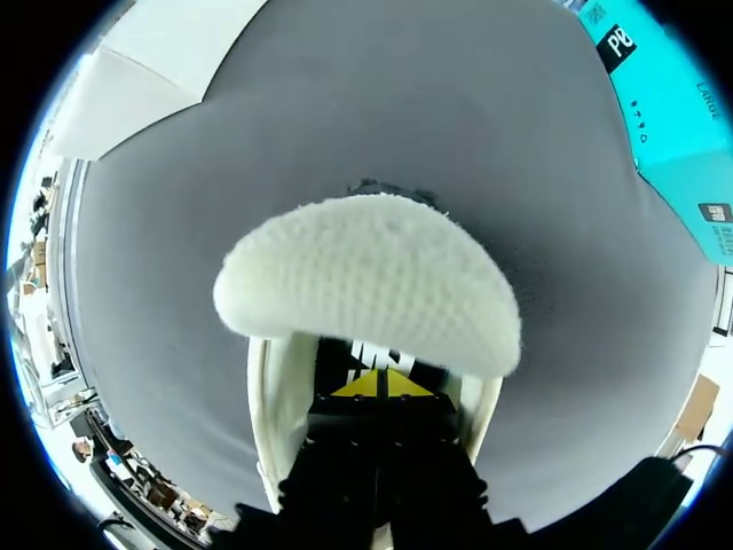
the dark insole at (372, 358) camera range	101 millimeters.
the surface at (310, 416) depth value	66 millimeters.
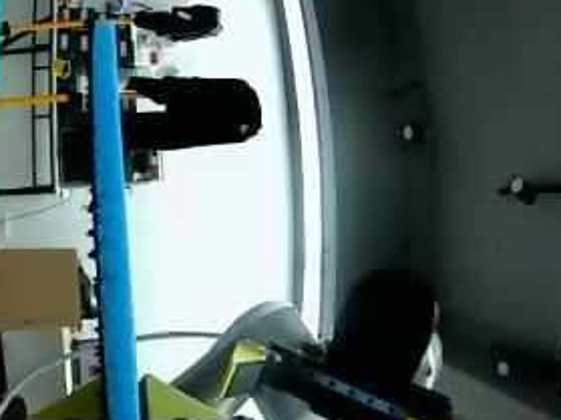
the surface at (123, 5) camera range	2948 millimeters.
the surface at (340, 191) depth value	3298 millimeters.
